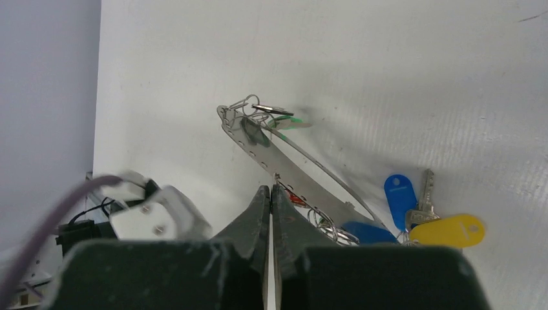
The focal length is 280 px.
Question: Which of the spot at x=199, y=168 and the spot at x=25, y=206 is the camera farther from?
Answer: spot at x=25, y=206

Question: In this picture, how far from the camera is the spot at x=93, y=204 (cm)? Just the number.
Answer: 69.0

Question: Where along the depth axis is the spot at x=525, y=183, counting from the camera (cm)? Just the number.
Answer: 17.9

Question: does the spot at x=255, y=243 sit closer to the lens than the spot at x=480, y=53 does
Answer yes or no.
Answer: Yes.

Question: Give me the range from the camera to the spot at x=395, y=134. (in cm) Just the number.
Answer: 23.3

